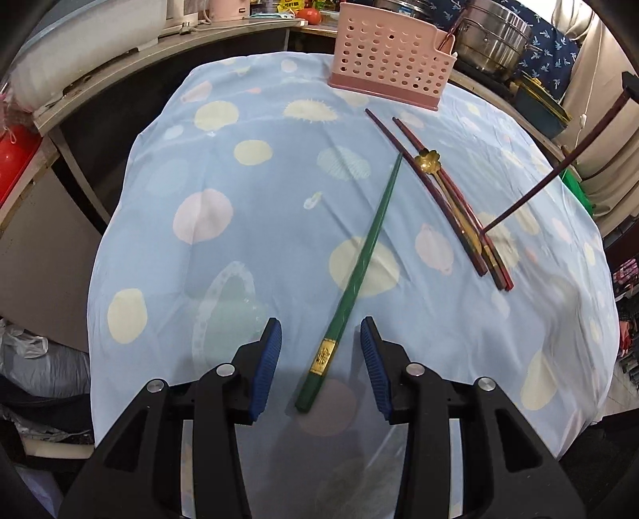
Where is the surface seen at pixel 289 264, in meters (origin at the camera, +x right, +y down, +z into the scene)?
(-0.018, 0.003, 0.149)

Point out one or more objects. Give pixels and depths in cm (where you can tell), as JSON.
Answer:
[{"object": "dark brown chopstick", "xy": [559, 168]}, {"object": "gold flower-headed spoon", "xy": [426, 160], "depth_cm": 21.7}, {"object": "pink perforated basket", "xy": [389, 56], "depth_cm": 25.4}, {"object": "green chopstick", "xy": [360, 264], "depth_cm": 15.6}, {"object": "pale blue cloth", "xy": [248, 248], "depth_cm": 14.9}]

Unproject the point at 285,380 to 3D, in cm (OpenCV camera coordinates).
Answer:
(-1.7, 6.1, 11.3)

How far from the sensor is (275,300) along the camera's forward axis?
13.6 centimetres

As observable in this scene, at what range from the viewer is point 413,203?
7.68 inches

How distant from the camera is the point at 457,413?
0.061m

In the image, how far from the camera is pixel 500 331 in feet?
0.472

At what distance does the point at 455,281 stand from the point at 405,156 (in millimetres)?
139

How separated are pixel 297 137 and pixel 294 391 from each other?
212mm

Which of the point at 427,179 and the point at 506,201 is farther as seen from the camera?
the point at 506,201

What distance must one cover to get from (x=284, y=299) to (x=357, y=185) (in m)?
0.112

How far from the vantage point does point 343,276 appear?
0.151 metres

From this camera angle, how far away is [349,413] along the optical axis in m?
0.108

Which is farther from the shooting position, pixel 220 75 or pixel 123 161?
pixel 123 161

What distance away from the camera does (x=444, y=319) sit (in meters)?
0.144

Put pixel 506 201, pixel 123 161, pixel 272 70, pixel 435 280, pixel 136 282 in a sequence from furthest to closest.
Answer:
pixel 123 161, pixel 272 70, pixel 506 201, pixel 435 280, pixel 136 282

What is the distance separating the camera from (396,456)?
9.6cm

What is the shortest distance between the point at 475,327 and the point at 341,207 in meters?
0.132
